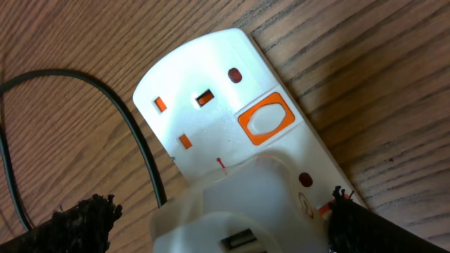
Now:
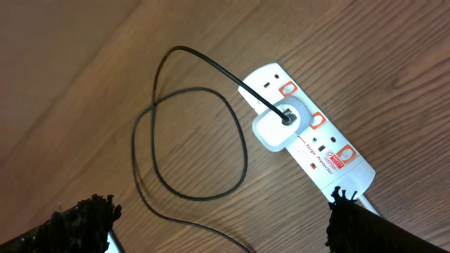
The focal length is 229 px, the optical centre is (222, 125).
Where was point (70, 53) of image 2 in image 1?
out of view
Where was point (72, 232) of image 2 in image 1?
on the gripper
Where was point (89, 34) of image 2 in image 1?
out of view
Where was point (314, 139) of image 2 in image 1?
out of view
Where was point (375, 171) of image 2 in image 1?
out of view
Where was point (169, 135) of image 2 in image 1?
[33, 158]
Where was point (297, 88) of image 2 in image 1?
[292, 120]
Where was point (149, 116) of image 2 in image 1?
out of view
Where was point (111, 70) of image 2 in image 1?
out of view
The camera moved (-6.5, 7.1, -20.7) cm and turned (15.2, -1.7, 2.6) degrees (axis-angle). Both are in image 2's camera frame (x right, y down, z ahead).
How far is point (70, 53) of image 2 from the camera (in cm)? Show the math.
In image 1: out of view, so can't triangulate
Depth: about 42.7 cm
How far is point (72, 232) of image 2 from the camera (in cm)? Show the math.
In image 1: it moves with the camera, so can't triangulate
Depth: about 7.1 cm
